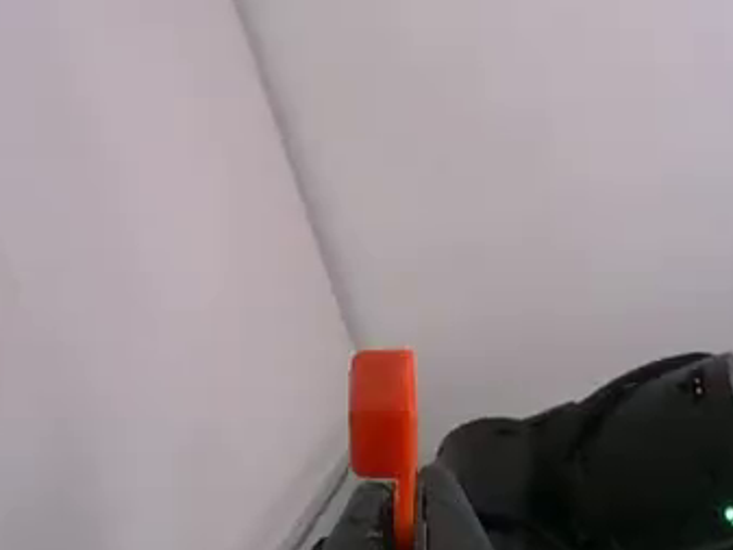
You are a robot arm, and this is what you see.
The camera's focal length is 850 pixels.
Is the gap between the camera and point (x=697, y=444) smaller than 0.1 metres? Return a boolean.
False
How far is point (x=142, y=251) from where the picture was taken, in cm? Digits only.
70.9
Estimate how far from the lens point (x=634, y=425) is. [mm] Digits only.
264
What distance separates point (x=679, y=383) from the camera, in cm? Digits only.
26.1
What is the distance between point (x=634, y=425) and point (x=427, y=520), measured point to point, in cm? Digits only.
20.0
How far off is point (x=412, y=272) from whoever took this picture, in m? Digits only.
0.978
